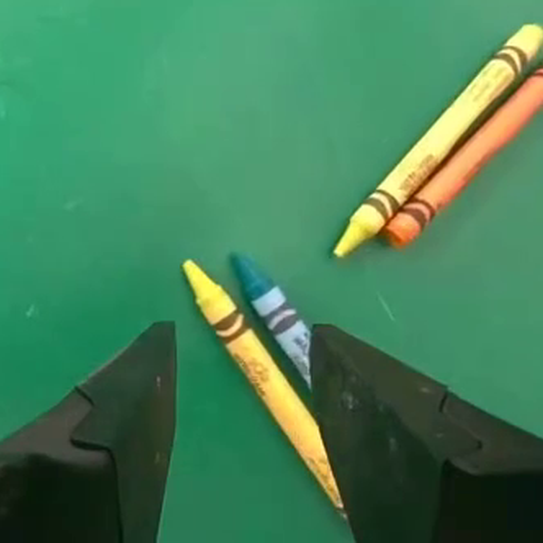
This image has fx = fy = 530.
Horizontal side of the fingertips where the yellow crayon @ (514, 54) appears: right
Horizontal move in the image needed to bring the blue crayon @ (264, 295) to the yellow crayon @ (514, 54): right.
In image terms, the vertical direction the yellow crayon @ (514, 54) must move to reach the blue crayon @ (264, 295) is down.
